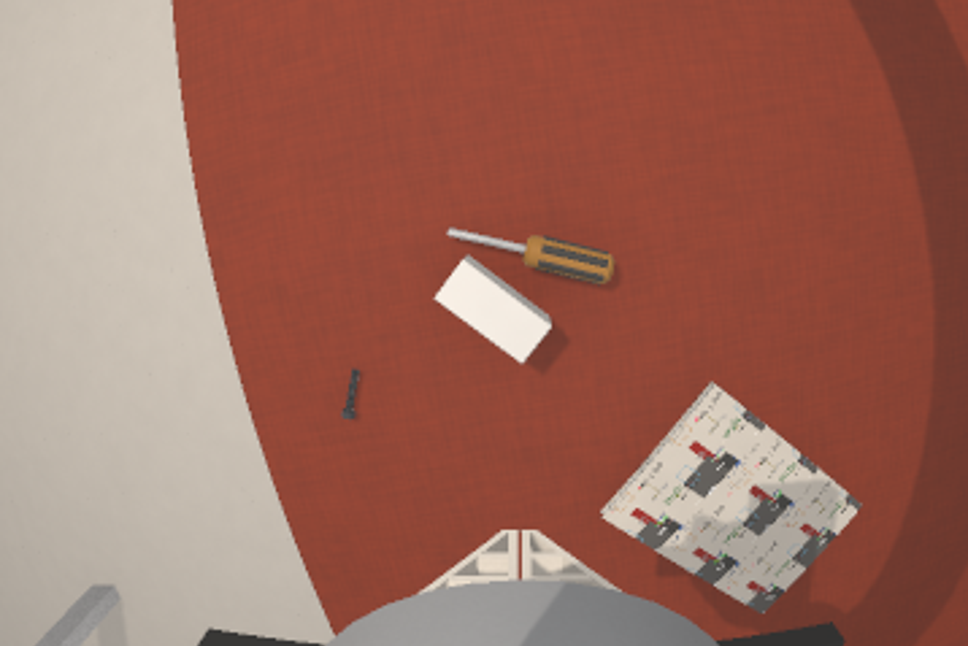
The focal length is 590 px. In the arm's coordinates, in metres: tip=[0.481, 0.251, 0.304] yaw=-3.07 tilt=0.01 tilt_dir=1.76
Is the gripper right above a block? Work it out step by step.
Block: pixel (493, 309)
Going straight down, the gripper lands at: (516, 322)
Gap right in the image ≈ -0.014 m
Gap up in the image ≈ 0.009 m
Image right, in the arm's axes = (cos(yaw), sin(yaw)) = (cos(-3.07), sin(-3.07)) = (-0.997, -0.072)
Image up, in the arm's axes = (-sin(yaw), cos(yaw)) = (0.072, -0.997)
Move = gap right · image right + gap up · image up = -0.014 · (-0.997, -0.072) + 0.009 · (0.072, -0.997) = (0.015, -0.008) m
Target = tip + move = (0.481, 0.251) + (0.015, -0.008) = (0.496, 0.243) m
Distance to move = √(0.015² + (-0.008)²) = 0.017 m
Lined up (within 0.02 m)? 0.017 < 0.02, so yes
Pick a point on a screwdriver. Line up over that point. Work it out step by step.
Screwdriver: pixel (555, 255)
Going straight down, the gripper lands at: (516, 322)
Gap right in the image ≈ 0.026 m
Gap up in the image ≈ 0.041 m
Image right, in the arm's axes = (cos(yaw), sin(yaw)) = (cos(-3.07), sin(-3.07)) = (-0.997, -0.072)
Image up, in the arm's axes = (-sin(yaw), cos(yaw)) = (0.072, -0.997)
Move = gap right · image right + gap up · image up = 0.026 · (-0.997, -0.072) + 0.041 · (0.072, -0.997) = (-0.023, -0.043) m
Target = tip + move = (0.481, 0.251) + (-0.023, -0.043) = (0.458, 0.208) m
Distance to move = √((-0.023)² + (-0.043)²) = 0.049 m
Lined up before moving (within 0.02 m)? 0.049 ≥ 0.02, so no
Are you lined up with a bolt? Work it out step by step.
Bolt: pixel (350, 398)
Going straight down, the gripper lands at: (516, 322)
Gap right in the image ≈ -0.123 m
Gap up in the image ≈ -0.061 m
Image right, in the arm's axes = (cos(yaw), sin(yaw)) = (cos(-3.07), sin(-3.07)) = (-0.997, -0.072)
Image up, in the arm's axes = (-sin(yaw), cos(yaw)) = (0.072, -0.997)
Move = gap right · image right + gap up · image up = -0.123 · (-0.997, -0.072) + (-0.061) · (0.072, -0.997) = (0.118, 0.070) m
Target = tip + move = (0.481, 0.251) + (0.118, 0.070) = (0.599, 0.321) m
Distance to move = √(0.118² + 0.070²) = 0.137 m
Lined up (within 0.02 m)? 0.137 ≥ 0.02, so no
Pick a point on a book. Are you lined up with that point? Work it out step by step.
Book: pixel (731, 501)
Going straight down, the gripper lands at: (516, 322)
Gap right in the image ≈ 0.169 m
Gap up in the image ≈ -0.152 m
Image right, in the arm's axes = (cos(yaw), sin(yaw)) = (cos(-3.07), sin(-3.07)) = (-0.997, -0.072)
Image up, in the arm's axes = (-sin(yaw), cos(yaw)) = (0.072, -0.997)
Move = gap right · image right + gap up · image up = 0.169 · (-0.997, -0.072) + (-0.152) · (0.072, -0.997) = (-0.179, 0.139) m
Target = tip + move = (0.481, 0.251) + (-0.179, 0.139) = (0.302, 0.390) m
Distance to move = √((-0.179)² + 0.139²) = 0.227 m
Lined up (within 0.02 m)? 0.227 ≥ 0.02, so no
